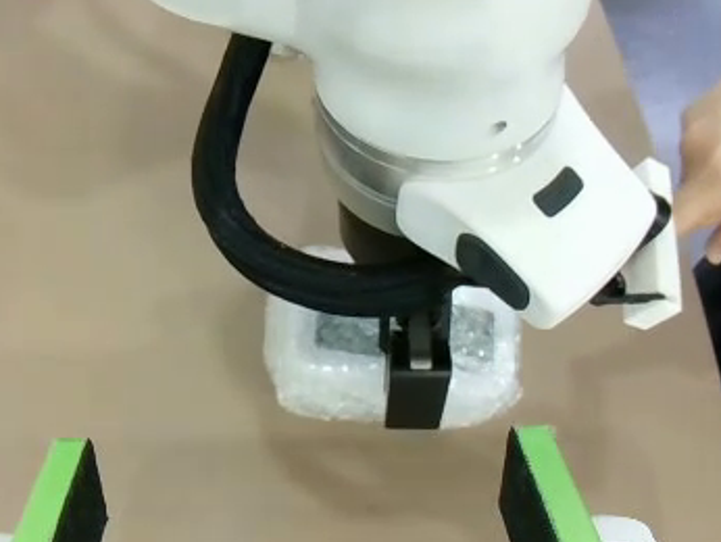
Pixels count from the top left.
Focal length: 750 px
- Could you figure out which of pixel (173, 472) and pixel (194, 46) is farther away? Answer in a sentence.
- Given pixel (173, 472) and pixel (194, 46), the farther one from the lens is pixel (194, 46).
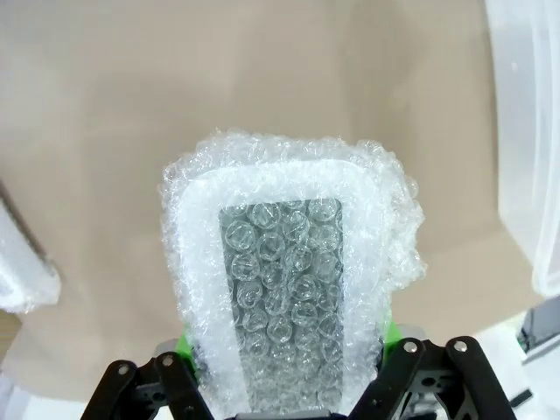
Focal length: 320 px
- Could you figure out which of pixel (52, 66) and pixel (77, 385) is farther away? Answer in a sentence.
- Given pixel (52, 66) and pixel (77, 385), the farther one from the lens is pixel (77, 385).
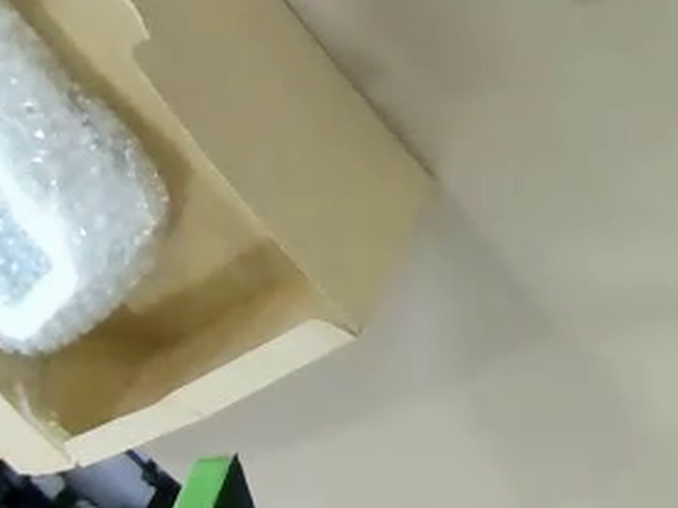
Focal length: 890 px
- Could you figure out which of pixel (416, 276) and pixel (404, 200) is farther away? Answer in a sentence.
- Given pixel (416, 276) and pixel (404, 200), the farther one from the lens is pixel (416, 276).
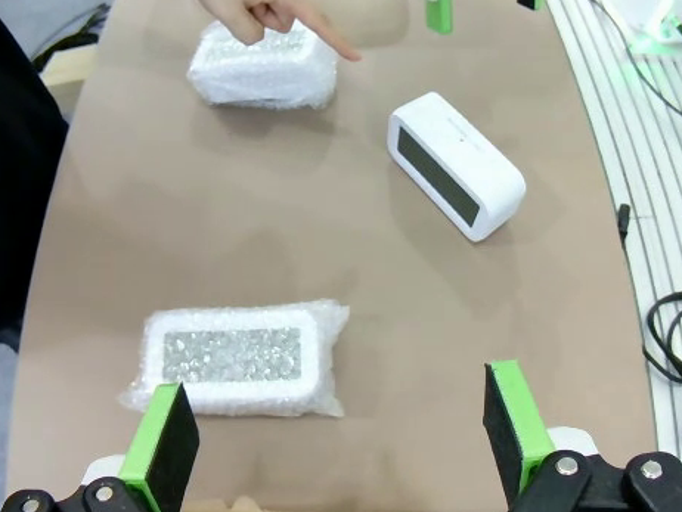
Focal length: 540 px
- Could you figure out which of pixel (666, 431) and pixel (239, 433) is farther away? Answer in a sentence.
- Given pixel (666, 431) and pixel (239, 433), the farther one from the lens is pixel (666, 431).
